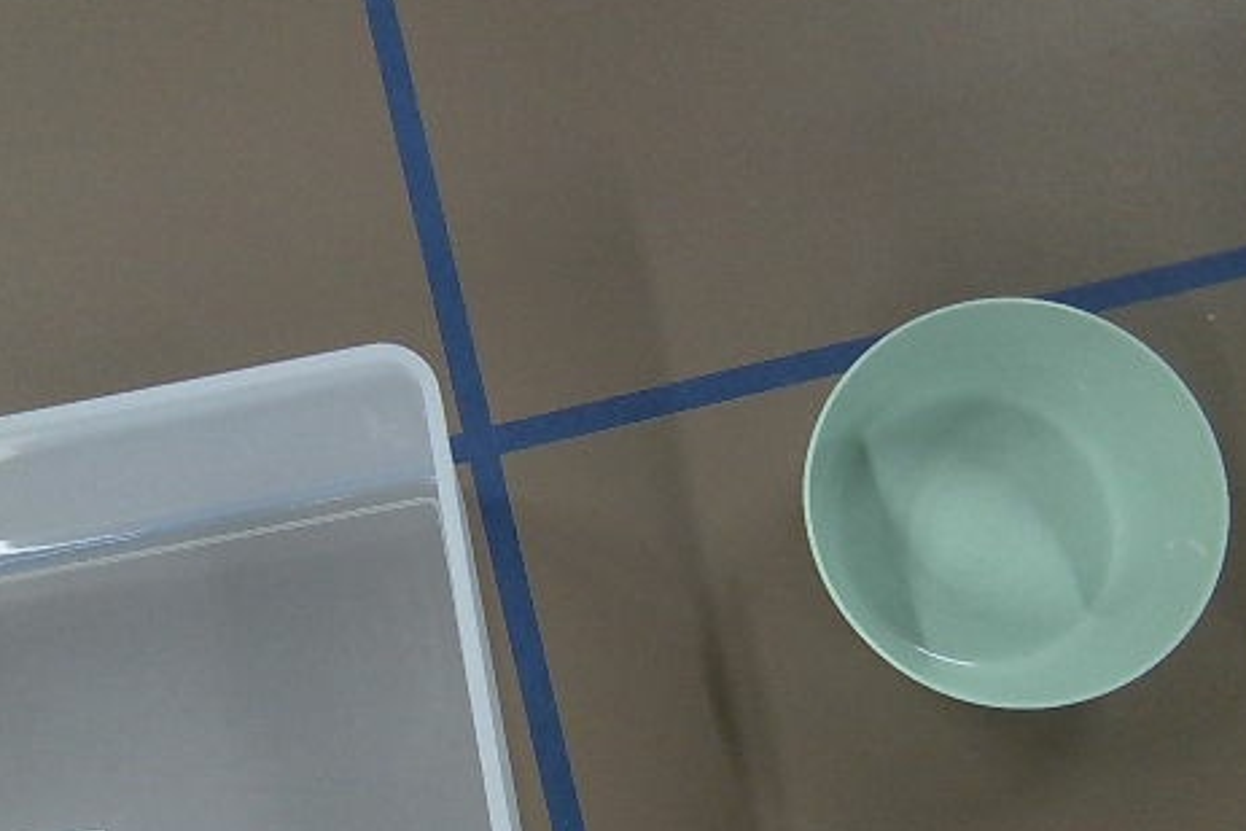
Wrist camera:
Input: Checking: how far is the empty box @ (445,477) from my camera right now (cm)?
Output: That's 31.4 cm.
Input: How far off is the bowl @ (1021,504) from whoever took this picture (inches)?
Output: 15.9 in or so.
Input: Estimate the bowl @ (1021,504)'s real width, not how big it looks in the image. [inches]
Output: Something like 4.7 in.
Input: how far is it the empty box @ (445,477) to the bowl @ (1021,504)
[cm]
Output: My estimate is 19.6 cm.
